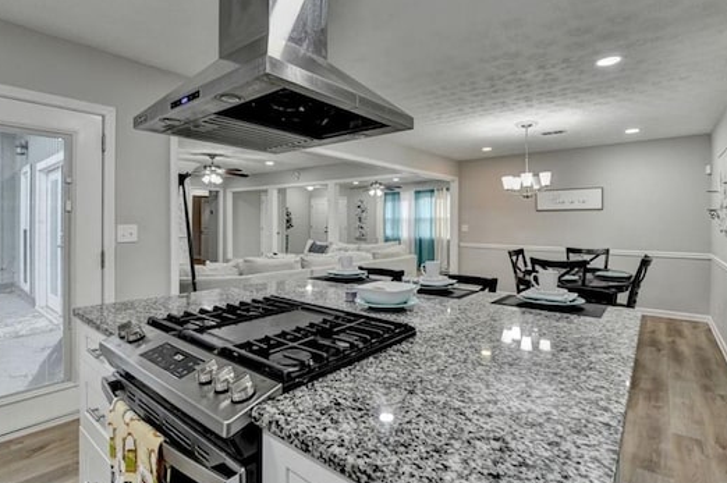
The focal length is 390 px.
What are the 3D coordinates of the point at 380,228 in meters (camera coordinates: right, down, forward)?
(0.50, -0.36, 10.62)

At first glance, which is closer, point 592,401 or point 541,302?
point 592,401

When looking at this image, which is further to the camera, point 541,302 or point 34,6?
point 34,6

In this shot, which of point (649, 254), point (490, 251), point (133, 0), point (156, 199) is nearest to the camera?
point (133, 0)

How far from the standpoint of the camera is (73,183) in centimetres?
258

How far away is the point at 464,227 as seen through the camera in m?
7.18

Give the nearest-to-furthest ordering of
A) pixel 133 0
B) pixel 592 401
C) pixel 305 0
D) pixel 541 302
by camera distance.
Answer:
pixel 592 401
pixel 305 0
pixel 541 302
pixel 133 0

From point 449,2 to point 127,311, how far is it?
2151mm

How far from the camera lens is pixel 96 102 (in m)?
2.65

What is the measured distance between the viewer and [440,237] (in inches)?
391

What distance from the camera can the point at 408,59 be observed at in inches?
107

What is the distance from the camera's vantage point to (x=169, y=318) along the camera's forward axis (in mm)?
1442

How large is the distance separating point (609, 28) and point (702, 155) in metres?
3.87

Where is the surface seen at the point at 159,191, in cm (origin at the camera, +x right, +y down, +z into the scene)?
(-153, -39, 300)

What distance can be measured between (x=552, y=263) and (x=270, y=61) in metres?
2.98

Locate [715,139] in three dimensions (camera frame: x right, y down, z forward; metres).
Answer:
(4.14, -1.20, 4.34)

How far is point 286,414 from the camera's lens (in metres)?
0.79

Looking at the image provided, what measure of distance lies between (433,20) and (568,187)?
4677 mm

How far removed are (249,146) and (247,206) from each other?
27.3ft

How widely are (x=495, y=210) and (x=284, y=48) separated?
20.1 feet

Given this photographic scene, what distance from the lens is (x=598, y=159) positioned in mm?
5605

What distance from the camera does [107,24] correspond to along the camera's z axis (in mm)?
2306

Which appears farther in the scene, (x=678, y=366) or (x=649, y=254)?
(x=649, y=254)
